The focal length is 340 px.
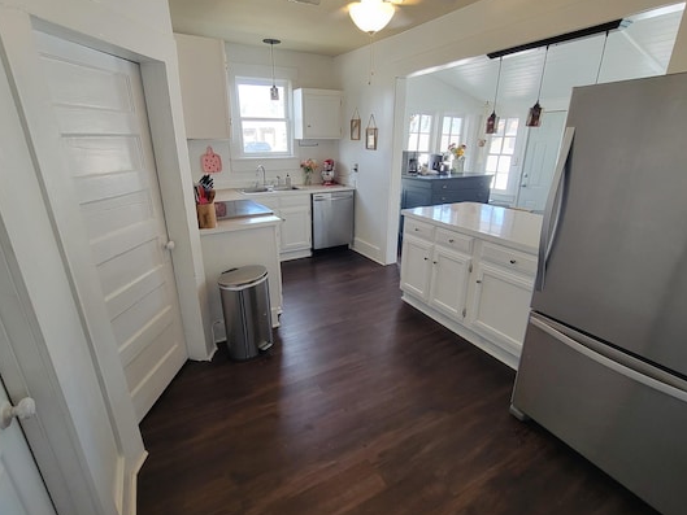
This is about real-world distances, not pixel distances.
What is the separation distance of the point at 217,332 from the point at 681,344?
105 inches

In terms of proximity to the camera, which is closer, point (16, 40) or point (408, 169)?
point (16, 40)

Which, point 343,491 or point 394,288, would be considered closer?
point 343,491

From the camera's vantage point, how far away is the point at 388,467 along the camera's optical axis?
1.69 meters

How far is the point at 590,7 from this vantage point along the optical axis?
210 cm

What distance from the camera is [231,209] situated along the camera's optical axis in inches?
129

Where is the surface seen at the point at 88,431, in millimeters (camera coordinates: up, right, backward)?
(-584, -852, -1123)

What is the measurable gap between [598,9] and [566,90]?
434 centimetres

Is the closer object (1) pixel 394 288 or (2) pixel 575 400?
(2) pixel 575 400

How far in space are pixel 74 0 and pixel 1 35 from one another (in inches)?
19.2

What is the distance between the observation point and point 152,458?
1711 millimetres

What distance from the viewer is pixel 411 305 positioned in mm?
3329

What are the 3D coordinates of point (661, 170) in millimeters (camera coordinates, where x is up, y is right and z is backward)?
(323, 1188, -1300)

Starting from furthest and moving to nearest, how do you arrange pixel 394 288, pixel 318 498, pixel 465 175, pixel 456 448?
1. pixel 465 175
2. pixel 394 288
3. pixel 456 448
4. pixel 318 498

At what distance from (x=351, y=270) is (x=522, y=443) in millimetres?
2667

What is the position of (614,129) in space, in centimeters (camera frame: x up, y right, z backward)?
(52, 110, -141)

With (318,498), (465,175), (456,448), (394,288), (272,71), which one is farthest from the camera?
(465,175)

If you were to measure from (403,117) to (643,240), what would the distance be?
3.01m

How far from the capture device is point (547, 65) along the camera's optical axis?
193 inches

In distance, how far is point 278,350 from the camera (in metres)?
2.61

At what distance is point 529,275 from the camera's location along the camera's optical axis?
2.16m

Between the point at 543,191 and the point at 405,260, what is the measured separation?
15.2 feet

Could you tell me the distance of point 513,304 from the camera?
2.29m
